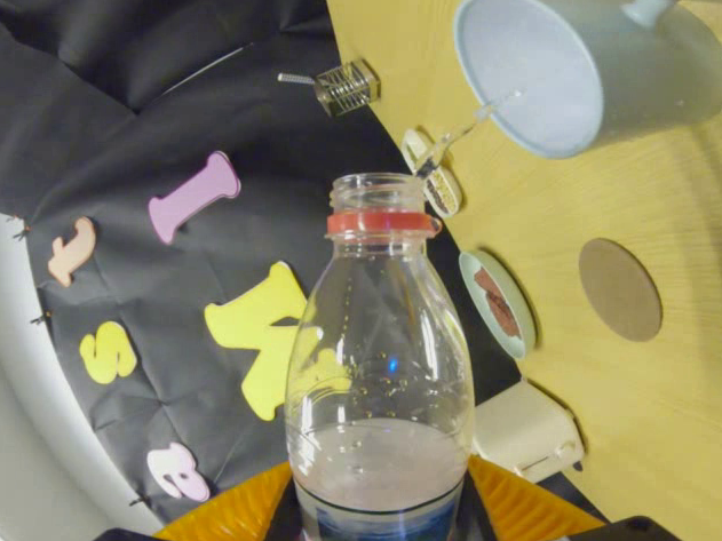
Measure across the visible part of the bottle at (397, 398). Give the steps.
Physical span ≈ 5.4 cm
Opposite edges: (286, 398), (473, 398)
Span in pixels = 473 - 286 = 187 px
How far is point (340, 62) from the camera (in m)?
0.775
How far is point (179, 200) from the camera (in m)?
0.879
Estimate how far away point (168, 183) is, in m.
0.881
